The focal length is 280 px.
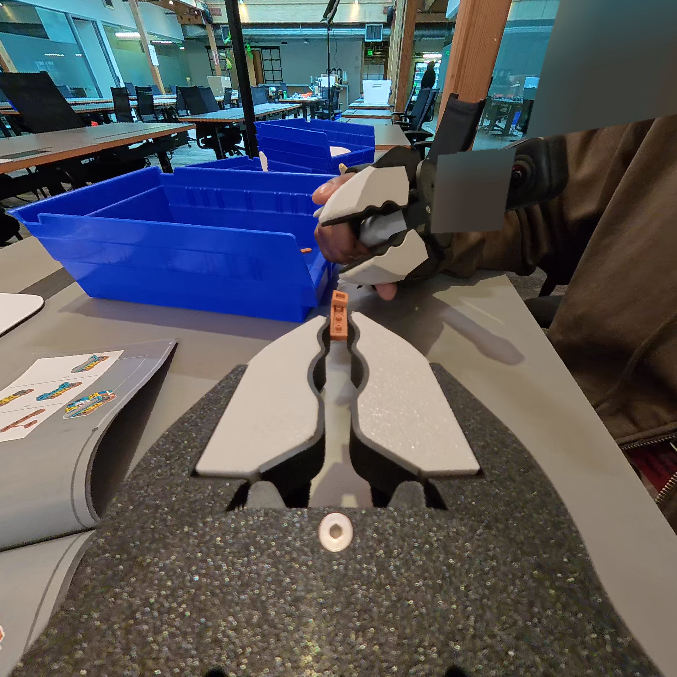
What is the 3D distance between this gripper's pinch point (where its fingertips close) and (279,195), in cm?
33.7

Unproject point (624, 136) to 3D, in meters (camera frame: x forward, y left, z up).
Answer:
(0.275, -0.276, 0.195)

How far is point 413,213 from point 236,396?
0.683 ft

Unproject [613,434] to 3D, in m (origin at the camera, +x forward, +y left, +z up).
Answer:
(0.261, -0.252, -0.088)

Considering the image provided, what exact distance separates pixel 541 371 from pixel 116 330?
0.420 m

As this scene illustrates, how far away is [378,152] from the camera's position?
1.510 m

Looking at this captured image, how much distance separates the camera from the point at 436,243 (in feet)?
0.766

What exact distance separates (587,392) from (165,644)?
38.0 cm

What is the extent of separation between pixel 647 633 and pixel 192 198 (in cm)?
59.0

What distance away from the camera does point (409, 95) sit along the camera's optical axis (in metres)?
4.729

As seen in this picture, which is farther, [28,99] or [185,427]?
[28,99]

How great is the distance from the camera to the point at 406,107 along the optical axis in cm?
452.2

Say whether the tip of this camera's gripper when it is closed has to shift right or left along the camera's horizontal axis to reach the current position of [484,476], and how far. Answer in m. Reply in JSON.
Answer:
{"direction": "right", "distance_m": 0.033}

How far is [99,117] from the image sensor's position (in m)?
4.124

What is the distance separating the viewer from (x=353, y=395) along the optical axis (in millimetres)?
238

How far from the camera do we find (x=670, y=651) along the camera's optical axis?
13.0 centimetres

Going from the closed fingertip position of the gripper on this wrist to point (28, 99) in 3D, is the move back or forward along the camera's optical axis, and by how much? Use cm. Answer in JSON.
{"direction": "forward", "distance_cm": 187.7}

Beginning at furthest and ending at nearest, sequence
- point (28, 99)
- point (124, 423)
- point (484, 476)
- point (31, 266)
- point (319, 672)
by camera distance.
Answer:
1. point (28, 99)
2. point (31, 266)
3. point (124, 423)
4. point (484, 476)
5. point (319, 672)

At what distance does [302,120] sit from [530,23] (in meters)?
5.184

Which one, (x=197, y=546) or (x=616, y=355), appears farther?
(x=616, y=355)

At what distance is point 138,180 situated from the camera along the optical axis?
1.280ft

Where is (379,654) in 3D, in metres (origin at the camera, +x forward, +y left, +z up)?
(0.038, -0.005, -0.042)

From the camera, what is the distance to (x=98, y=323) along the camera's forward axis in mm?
306

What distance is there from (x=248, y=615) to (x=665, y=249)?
35.2cm

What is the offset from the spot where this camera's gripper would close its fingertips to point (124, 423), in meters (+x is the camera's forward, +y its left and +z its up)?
(0.072, 0.162, -0.074)

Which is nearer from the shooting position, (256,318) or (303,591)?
(303,591)

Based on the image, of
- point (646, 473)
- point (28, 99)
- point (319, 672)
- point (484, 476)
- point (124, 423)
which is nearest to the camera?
point (319, 672)
